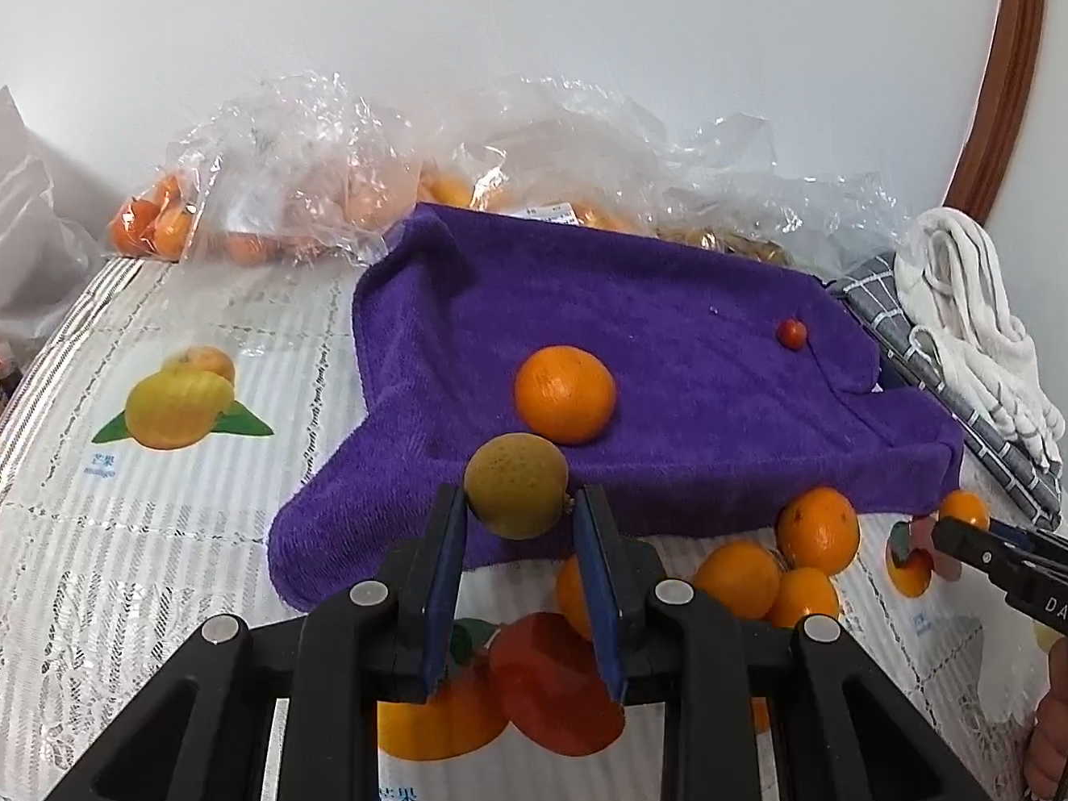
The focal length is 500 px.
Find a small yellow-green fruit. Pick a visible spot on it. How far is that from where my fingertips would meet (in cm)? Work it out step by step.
Where the fingertips would meet: pixel (518, 500), depth ~ 13.1 cm
Small yellow-green fruit: pixel (515, 477), depth ~ 11.7 cm
Ahead = object depth - fingertip depth = 11.7 - 13.1 = -1.4 cm
Right of the fingertips ~ 0.0 cm
Down from the fingertips ~ -0.9 cm
Straight-line distance = sqrt(ahead**2 + right**2 + down**2) = sqrt((-1.4)**2 + 0.0**2 + (-0.9)**2) = 1.7 cm
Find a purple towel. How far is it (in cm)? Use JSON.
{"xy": [726, 423], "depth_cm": 24.6}
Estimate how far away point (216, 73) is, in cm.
30.5
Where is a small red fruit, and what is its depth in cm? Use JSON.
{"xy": [793, 335], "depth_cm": 32.0}
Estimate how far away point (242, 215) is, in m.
0.26
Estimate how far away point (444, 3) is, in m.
0.31
